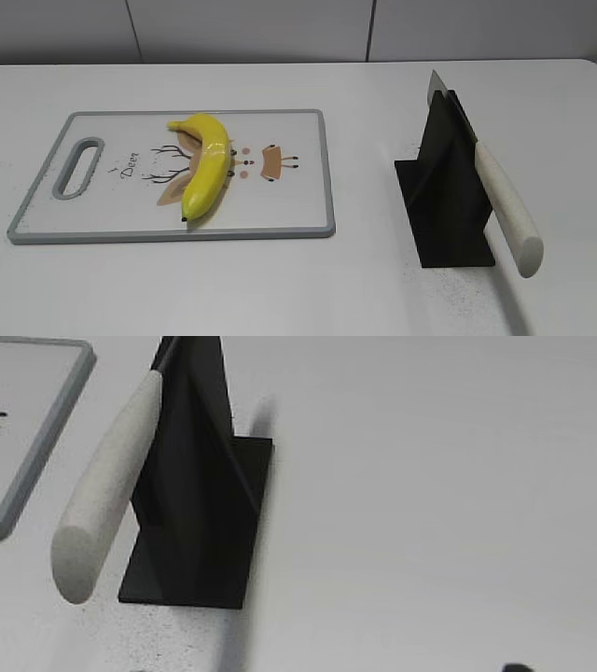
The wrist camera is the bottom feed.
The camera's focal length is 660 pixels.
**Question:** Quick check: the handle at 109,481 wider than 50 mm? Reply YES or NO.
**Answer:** NO.

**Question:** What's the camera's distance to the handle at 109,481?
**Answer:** Around 0.275 m.

